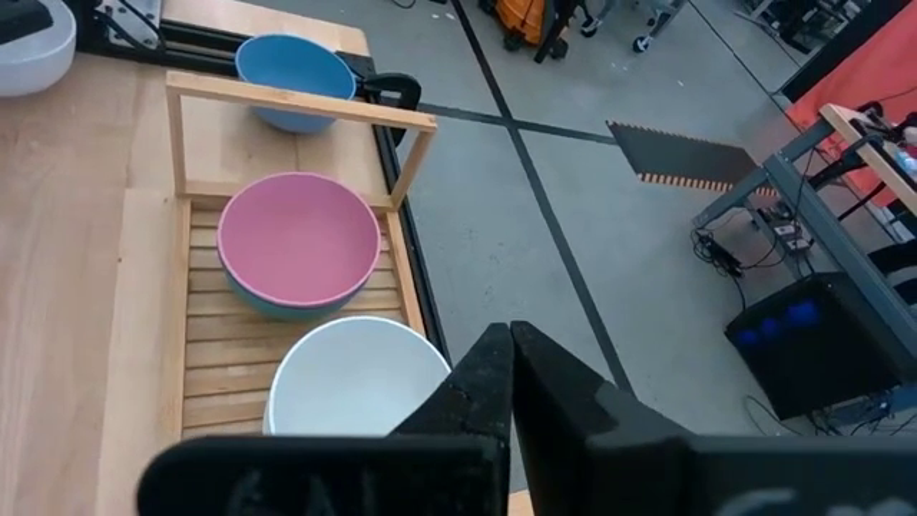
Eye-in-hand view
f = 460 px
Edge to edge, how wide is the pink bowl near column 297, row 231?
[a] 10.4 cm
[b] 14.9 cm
b

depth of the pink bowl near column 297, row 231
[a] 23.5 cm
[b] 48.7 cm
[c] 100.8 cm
b

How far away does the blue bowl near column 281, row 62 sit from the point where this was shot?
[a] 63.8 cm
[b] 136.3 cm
a

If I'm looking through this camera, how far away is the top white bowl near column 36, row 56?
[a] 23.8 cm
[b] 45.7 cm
b

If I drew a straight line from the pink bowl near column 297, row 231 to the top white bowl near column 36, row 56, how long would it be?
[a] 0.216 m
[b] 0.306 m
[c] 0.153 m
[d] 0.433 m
b

